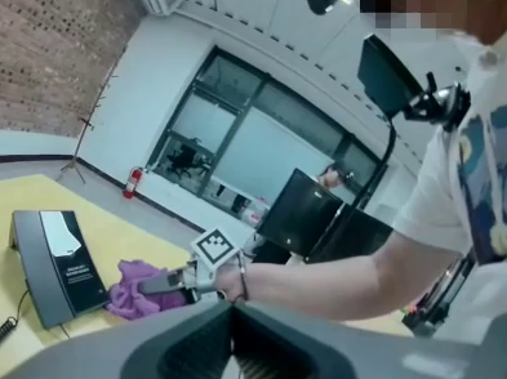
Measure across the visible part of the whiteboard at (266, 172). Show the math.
Real span ~ 117.2 cm
Edges: (252, 195), (293, 132)
Span in the image = sqrt((293 - 252)**2 + (195 - 132)**2) = 75 px
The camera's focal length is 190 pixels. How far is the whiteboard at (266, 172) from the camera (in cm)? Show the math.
Distance from the camera = focal length * real span / span in the image = 190 * 117.2 / 75 = 296.9 cm
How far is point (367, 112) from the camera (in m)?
2.345
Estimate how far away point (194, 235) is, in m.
2.658
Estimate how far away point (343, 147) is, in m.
2.872
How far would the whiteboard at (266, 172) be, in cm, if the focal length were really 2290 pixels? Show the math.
Distance from the camera = focal length * real span / span in the image = 2290 * 117.2 / 75 = 3578.5 cm
